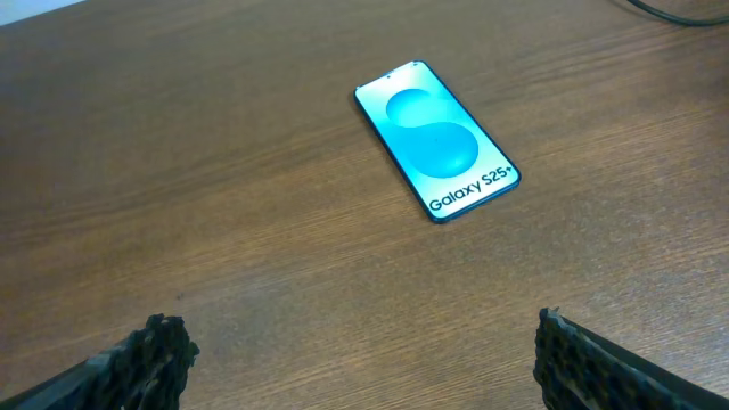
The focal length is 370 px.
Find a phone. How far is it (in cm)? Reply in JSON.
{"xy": [459, 171], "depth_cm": 28.1}
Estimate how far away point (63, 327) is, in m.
0.277
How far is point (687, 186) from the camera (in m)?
0.257
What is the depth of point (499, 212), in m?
0.269
